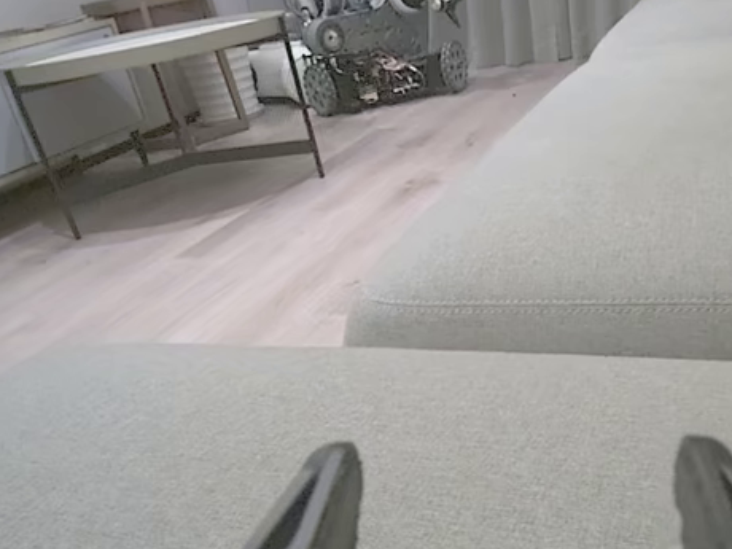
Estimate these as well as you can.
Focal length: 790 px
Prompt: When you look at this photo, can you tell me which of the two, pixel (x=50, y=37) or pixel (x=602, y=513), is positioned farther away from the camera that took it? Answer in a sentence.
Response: Of pixel (x=50, y=37) and pixel (x=602, y=513), the camera is farther from pixel (x=50, y=37).

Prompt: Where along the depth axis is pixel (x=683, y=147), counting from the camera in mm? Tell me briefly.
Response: The image puts pixel (x=683, y=147) at a depth of 812 millimetres.

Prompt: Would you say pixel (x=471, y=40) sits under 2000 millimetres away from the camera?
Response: nope

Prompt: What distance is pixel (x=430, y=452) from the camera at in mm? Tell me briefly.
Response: The depth of pixel (x=430, y=452) is 383 millimetres.

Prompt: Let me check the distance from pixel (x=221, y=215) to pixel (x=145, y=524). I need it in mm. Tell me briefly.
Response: The 3D distance between pixel (x=221, y=215) and pixel (x=145, y=524) comes to 2013 millimetres.

